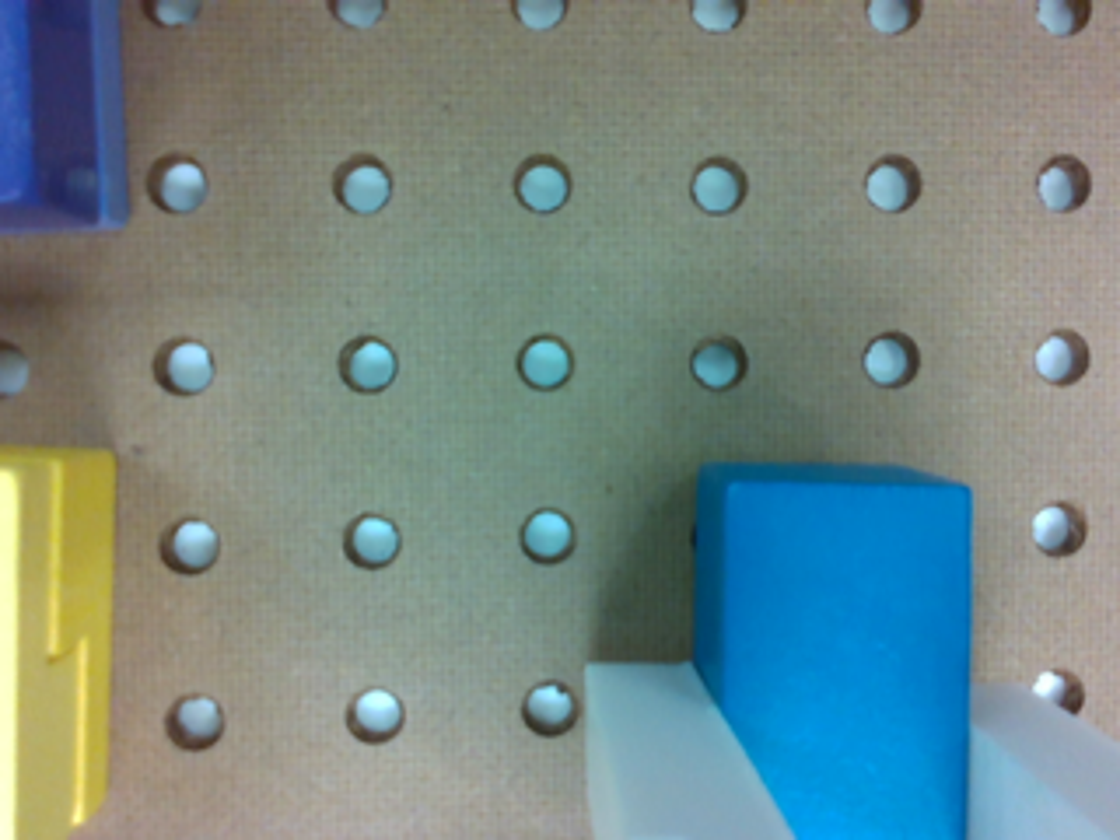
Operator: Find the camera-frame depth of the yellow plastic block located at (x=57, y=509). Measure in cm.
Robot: About 13.2 cm
